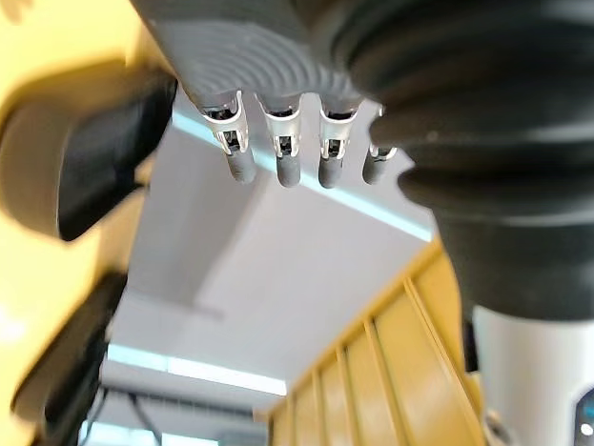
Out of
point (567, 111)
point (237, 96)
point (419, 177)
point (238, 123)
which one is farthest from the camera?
point (238, 123)

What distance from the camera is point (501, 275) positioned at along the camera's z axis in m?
0.051

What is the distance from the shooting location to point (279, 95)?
9.4 cm

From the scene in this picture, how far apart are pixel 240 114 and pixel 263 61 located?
0.182ft

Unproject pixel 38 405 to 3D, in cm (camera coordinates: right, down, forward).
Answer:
(-32.4, 22.9, 36.1)

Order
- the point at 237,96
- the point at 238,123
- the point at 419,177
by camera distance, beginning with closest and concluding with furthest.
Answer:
1. the point at 419,177
2. the point at 237,96
3. the point at 238,123

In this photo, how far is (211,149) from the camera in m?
0.877

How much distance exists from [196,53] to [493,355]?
10.0 centimetres

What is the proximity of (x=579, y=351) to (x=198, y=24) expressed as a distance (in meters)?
0.101

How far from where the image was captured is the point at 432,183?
0.059 meters

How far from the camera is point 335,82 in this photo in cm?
8.3

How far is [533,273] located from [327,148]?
122mm

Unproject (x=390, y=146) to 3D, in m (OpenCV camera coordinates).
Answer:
(0.023, -0.018, 0.069)

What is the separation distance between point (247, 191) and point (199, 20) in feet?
2.988

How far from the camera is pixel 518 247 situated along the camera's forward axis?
4.8cm

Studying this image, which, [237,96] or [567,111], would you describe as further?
[237,96]

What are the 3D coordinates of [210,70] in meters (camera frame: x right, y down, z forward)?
(-0.024, -0.043, 0.085)

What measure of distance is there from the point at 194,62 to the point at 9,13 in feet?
0.445

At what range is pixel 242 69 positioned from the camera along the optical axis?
82mm

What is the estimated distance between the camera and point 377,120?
2.78 inches

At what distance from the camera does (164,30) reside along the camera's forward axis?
0.074m

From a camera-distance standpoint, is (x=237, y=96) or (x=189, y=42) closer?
(x=189, y=42)
